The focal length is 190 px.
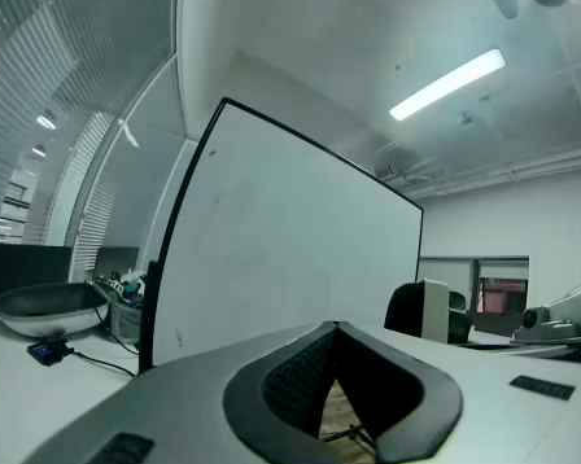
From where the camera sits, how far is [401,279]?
0.905 metres

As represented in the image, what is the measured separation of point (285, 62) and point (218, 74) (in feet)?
2.913

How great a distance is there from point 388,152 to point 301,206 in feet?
9.212

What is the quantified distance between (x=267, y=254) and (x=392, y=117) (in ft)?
9.415

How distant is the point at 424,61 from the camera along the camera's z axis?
1.421m

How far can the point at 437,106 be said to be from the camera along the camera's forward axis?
4.974 ft

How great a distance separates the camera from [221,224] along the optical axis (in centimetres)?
59.6

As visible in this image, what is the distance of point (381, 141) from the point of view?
2750mm

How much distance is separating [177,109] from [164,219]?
115.9cm

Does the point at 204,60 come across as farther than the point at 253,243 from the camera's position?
Yes

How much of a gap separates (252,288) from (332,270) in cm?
30.9

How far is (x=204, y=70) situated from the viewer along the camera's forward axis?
1645mm

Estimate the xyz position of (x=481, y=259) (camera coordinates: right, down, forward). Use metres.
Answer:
(2.672, 0.437, 1.952)

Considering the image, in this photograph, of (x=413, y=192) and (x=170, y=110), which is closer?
(x=170, y=110)

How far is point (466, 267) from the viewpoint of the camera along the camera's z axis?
2132 mm

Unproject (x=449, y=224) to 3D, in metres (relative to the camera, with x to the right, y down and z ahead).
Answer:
(2.506, -0.100, 2.472)

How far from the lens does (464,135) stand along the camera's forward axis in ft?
5.253

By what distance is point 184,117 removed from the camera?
1.854 m

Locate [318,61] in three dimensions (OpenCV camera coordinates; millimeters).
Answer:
(249, -2166, 1993)

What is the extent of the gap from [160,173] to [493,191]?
4333 mm

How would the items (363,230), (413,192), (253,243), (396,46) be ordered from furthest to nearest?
1. (413,192)
2. (396,46)
3. (363,230)
4. (253,243)

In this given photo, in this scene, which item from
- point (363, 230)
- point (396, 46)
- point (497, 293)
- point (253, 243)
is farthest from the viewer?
point (497, 293)
